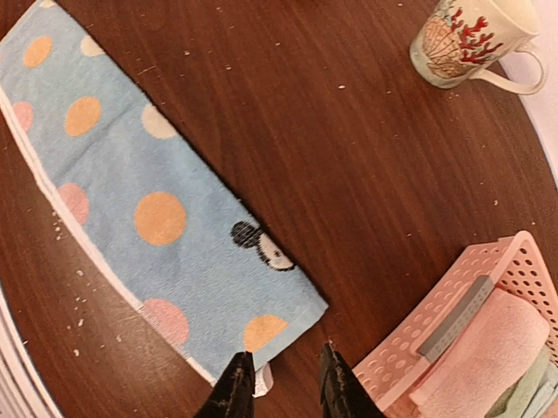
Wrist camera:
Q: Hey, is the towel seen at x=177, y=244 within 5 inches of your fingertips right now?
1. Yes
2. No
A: 2
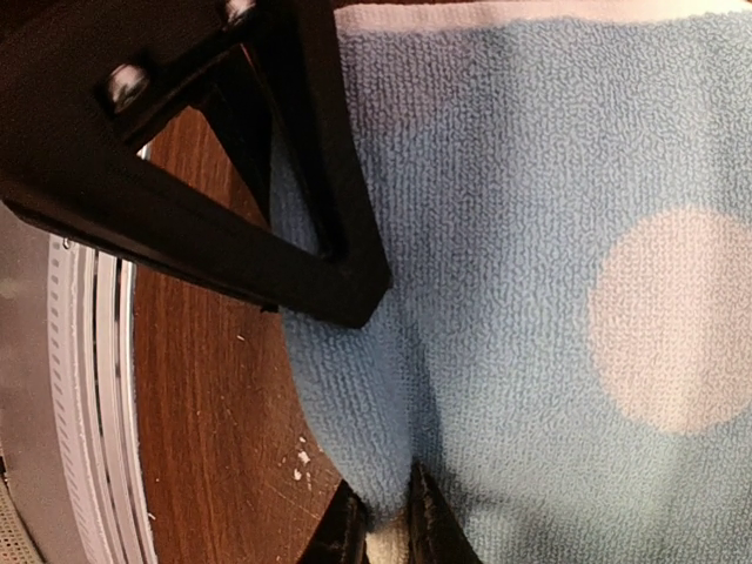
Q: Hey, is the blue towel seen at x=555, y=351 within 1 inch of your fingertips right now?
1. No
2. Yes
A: 1
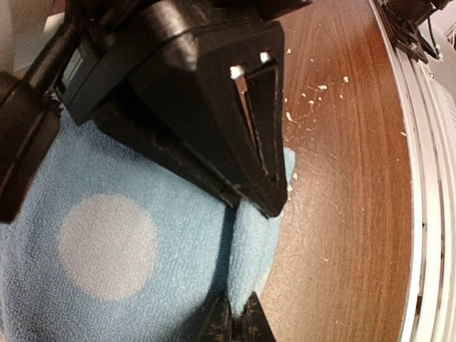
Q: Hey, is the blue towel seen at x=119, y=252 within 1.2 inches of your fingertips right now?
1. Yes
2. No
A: 2
